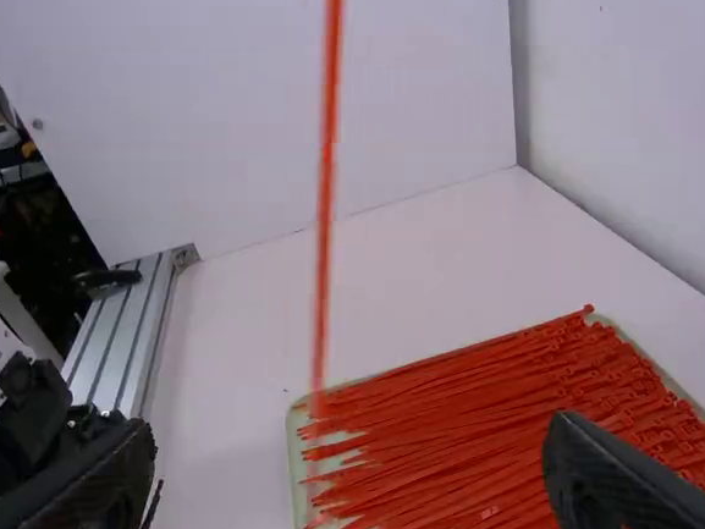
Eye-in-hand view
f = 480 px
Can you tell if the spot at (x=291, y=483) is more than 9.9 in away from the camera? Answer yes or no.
yes
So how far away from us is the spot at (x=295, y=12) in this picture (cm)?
around 69.7 cm
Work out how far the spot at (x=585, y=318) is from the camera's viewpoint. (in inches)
around 21.4 in
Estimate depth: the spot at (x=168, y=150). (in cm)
around 75.7 cm
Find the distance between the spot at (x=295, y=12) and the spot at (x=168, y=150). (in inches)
around 11.3 in
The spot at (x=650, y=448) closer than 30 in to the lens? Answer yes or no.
yes
